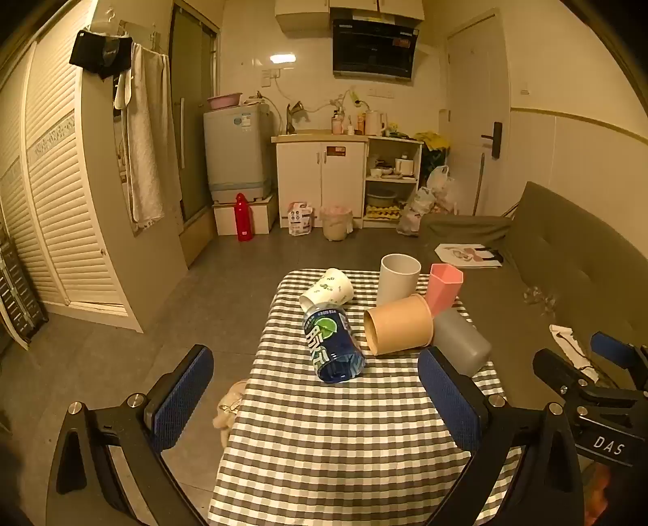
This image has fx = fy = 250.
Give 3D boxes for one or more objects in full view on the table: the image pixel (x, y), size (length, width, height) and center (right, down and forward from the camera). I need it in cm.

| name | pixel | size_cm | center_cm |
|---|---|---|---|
| blue plastic bottle | [336, 357] | [9.3, 6.5, 6.8] | [1.0, 11.9, 34.4] |
| brown paper cup | [403, 324] | [9.0, 7.2, 8.4] | [11.4, 10.1, 36.3] |

